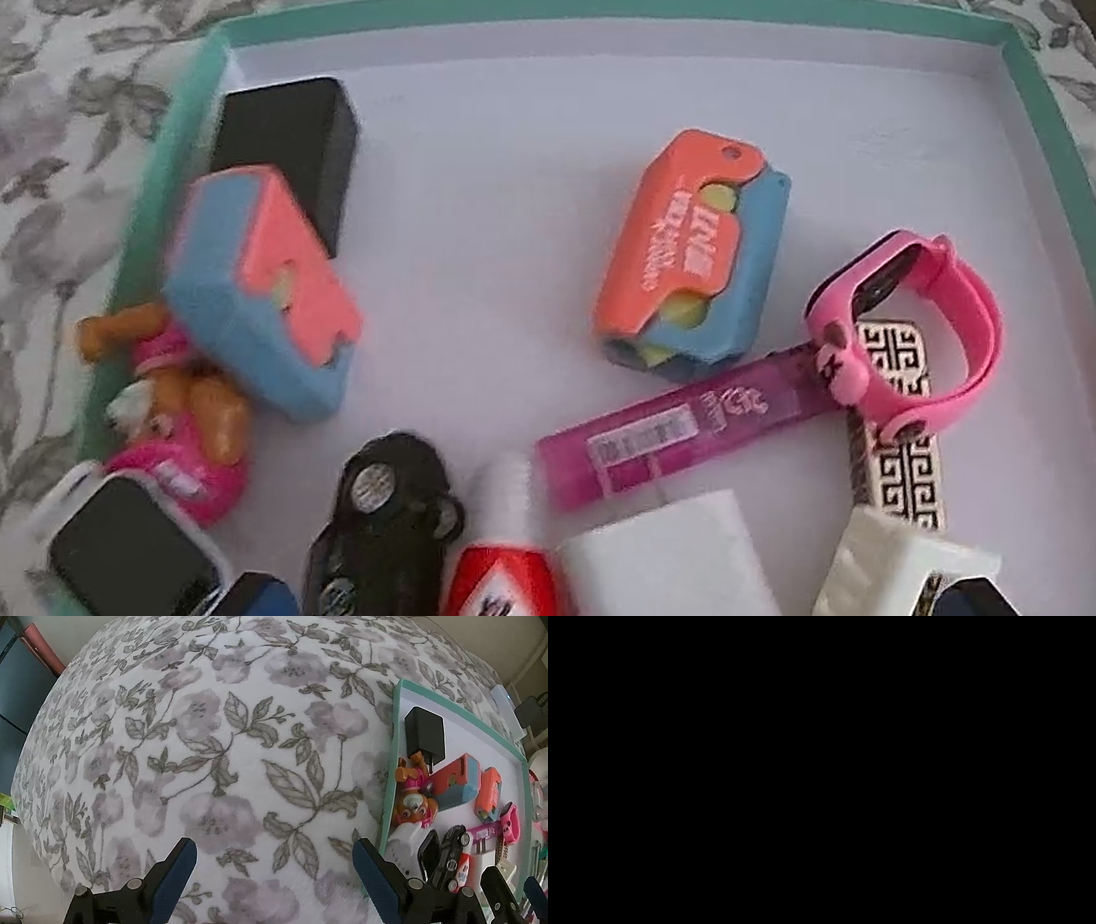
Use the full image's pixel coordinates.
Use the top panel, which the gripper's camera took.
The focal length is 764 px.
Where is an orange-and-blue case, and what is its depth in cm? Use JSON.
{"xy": [692, 247], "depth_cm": 19.8}
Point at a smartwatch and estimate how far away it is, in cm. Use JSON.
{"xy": [130, 580], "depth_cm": 13.5}
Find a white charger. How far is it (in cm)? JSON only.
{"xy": [673, 613], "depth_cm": 15.5}
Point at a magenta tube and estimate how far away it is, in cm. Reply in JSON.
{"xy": [667, 436], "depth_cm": 18.7}
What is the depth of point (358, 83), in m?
0.251
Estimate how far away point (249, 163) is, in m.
0.202
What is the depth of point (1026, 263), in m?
0.225
